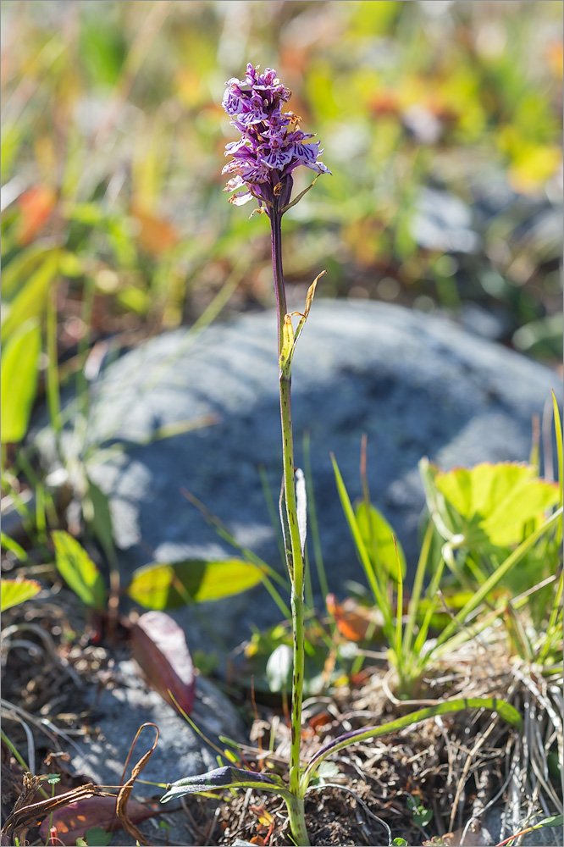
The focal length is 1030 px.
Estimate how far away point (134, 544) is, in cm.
41.5
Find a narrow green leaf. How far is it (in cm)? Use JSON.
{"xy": [410, 721], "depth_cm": 28.9}
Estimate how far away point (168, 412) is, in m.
0.46
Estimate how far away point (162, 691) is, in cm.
34.7
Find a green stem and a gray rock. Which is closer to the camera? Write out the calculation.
Green stem: pixel (290, 517), depth ≈ 27.4 cm
Gray rock: pixel (329, 402), depth ≈ 46.2 cm
Comparison: 27.4 < 46.2
Closer: green stem
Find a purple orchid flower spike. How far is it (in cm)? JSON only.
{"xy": [266, 141], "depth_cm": 25.6}
